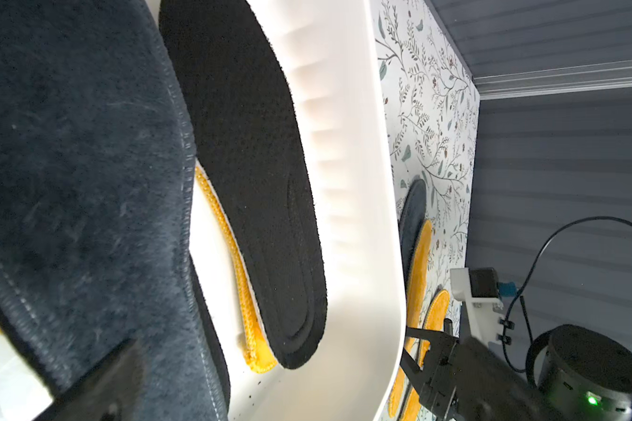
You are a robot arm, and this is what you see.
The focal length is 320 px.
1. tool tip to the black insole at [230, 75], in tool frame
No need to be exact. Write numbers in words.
Left by thirty-six millimetres / up by fifty-five millimetres / forward by one hundred fifteen millimetres.
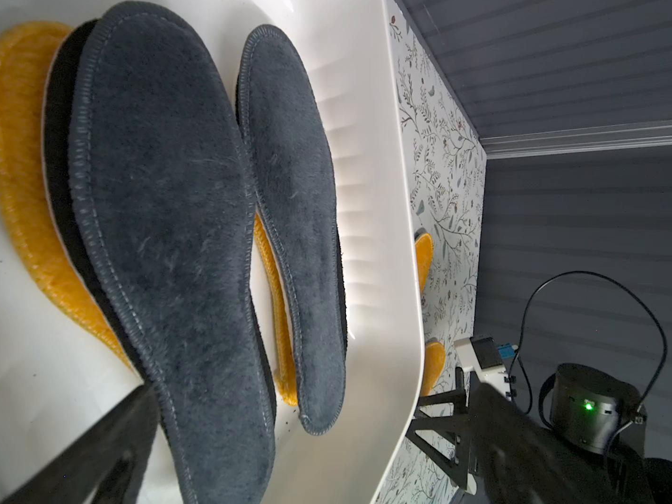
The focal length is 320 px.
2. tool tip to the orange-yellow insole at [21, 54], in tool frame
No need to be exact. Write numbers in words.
Left by one hundred ten millimetres / up by eighty-six millimetres / forward by seventy-two millimetres.
